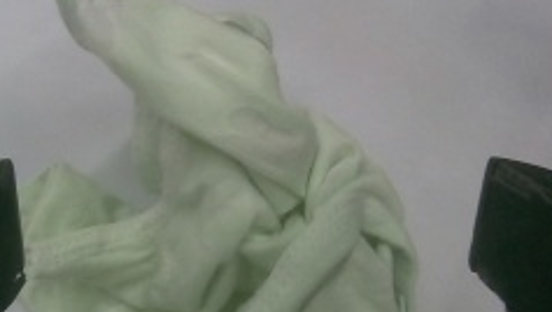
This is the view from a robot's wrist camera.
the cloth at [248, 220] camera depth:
12.9 centimeters
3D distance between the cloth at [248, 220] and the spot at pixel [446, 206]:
9.7 centimeters
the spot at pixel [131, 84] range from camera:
12.7 centimeters
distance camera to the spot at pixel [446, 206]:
19.8 centimeters
